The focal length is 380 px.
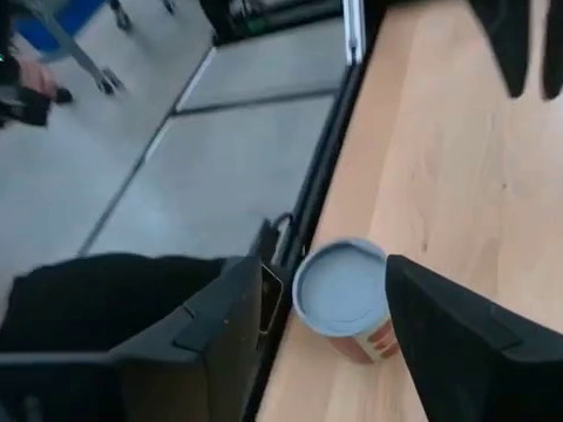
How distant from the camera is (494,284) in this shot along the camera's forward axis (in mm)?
244

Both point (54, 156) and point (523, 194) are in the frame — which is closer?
point (523, 194)

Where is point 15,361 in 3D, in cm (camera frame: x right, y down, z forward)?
(-2.3, 1.3, 3.3)

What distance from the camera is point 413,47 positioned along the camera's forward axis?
425 millimetres

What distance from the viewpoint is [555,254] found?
23.8 centimetres

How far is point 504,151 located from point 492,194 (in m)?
0.043

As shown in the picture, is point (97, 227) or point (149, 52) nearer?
point (97, 227)

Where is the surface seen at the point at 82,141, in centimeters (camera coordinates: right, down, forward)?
(-132.2, -46.5, 255.8)

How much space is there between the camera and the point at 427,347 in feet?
0.266

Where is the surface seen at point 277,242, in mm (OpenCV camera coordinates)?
(-3, 25, 309)

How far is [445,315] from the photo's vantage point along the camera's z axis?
7.3cm

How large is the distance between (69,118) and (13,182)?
23.34 inches

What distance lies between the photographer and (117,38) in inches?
125.84

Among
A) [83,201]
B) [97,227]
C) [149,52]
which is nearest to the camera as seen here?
[97,227]

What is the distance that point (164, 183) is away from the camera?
6.234 ft

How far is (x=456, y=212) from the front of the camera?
0.285m

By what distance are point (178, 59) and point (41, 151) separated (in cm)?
116.7

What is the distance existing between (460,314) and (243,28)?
0.642m

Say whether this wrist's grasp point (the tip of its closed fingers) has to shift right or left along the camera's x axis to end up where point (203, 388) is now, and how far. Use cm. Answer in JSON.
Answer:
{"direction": "left", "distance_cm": 2.5}

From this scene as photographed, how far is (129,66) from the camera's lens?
2.939 metres

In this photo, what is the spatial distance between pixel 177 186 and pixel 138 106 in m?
1.035

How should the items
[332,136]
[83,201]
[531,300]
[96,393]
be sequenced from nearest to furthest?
[96,393] → [531,300] → [332,136] → [83,201]

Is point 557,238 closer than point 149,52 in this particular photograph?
Yes

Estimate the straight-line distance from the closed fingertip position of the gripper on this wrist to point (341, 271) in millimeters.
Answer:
134

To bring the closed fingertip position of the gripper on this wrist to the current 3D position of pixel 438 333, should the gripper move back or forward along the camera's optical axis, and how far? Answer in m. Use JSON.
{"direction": "back", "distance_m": 0.033}

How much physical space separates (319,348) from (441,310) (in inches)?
8.37

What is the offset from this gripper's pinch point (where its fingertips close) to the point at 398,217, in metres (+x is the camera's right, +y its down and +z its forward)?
(0.081, -0.013, 0.197)
